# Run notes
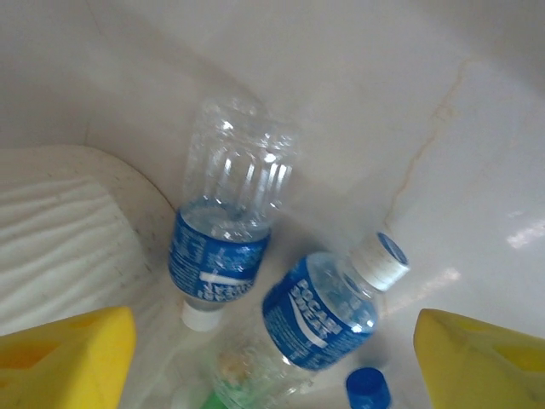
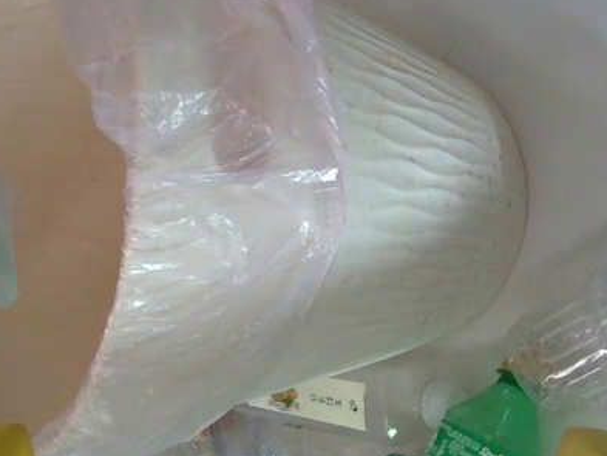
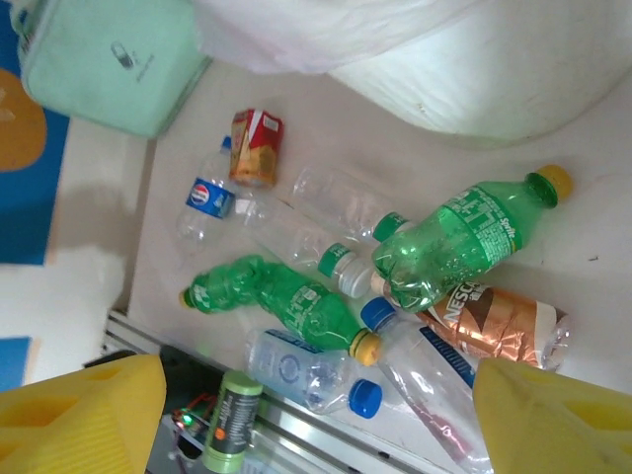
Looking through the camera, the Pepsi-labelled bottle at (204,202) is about 53 centimetres away.
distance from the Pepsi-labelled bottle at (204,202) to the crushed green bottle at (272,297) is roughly 19 centimetres
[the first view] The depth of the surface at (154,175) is 27 centimetres.
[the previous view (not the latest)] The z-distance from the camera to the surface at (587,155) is 37 centimetres.
